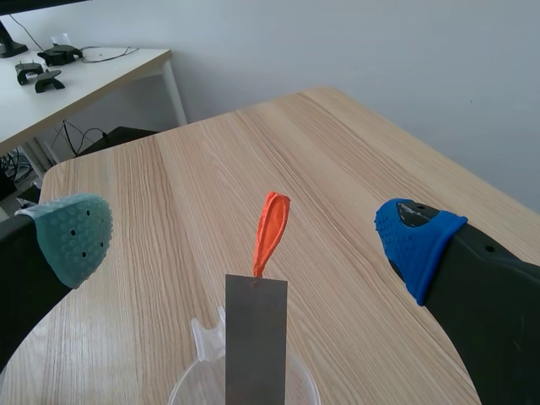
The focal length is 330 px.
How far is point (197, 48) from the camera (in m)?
1.15
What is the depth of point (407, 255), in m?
0.10
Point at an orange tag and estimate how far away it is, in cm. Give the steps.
Location: (274, 215)
Edge pixels: (256, 277), (280, 195)
Size in pixels = √((280 − 256)² + (277 − 195)²) = 85 px
Actual size ≈ 5.6 cm
Distance from the camera = focal length × actual size ÷ size in pixels = 330 × 5.6 ÷ 85 = 21.7 cm
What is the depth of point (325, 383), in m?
0.28
